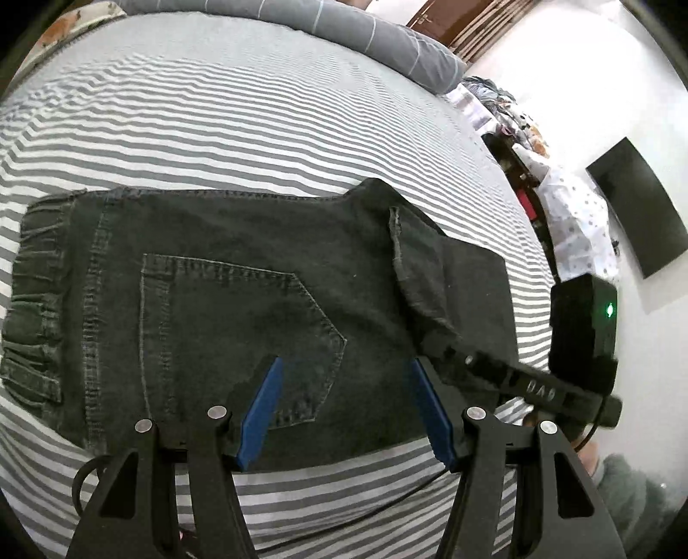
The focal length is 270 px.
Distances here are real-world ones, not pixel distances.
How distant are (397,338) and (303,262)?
9.8cm

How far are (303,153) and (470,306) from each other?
0.261 m

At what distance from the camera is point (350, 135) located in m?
0.323

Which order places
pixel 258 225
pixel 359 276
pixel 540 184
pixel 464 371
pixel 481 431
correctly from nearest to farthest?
pixel 481 431 → pixel 464 371 → pixel 258 225 → pixel 359 276 → pixel 540 184

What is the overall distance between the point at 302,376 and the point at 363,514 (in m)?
0.133

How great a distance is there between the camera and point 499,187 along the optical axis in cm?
62.1

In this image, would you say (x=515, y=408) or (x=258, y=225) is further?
(x=515, y=408)

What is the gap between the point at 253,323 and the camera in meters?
0.161

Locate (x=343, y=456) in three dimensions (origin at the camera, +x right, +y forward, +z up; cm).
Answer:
(-0.2, 16.8, -12.3)

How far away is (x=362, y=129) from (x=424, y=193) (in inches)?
5.45

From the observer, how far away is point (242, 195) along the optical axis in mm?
189

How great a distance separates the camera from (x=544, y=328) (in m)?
0.430

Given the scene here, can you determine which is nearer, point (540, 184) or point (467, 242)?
point (467, 242)

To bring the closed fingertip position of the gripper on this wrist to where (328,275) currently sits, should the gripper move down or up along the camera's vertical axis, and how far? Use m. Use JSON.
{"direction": "up", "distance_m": 0.046}

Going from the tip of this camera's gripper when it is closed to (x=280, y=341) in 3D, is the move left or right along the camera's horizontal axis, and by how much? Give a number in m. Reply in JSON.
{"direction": "left", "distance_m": 0.042}

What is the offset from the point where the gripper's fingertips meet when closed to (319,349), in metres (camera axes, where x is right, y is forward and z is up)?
(-0.018, 0.048, -0.006)

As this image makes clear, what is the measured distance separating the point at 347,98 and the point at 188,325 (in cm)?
44.7

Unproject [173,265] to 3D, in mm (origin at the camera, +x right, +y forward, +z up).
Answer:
(-111, 142, 16)

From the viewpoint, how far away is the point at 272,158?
0.774 feet

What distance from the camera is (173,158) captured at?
17.9 cm

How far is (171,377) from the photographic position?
0.398 ft

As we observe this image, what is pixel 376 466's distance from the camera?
0.180 metres

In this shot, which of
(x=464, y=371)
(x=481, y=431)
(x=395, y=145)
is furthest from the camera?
(x=395, y=145)

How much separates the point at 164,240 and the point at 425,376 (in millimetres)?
174

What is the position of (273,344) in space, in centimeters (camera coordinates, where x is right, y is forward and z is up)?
(-4.7, 16.4, -3.5)

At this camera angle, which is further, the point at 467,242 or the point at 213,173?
the point at 467,242

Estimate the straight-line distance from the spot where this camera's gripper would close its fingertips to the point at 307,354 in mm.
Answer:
51
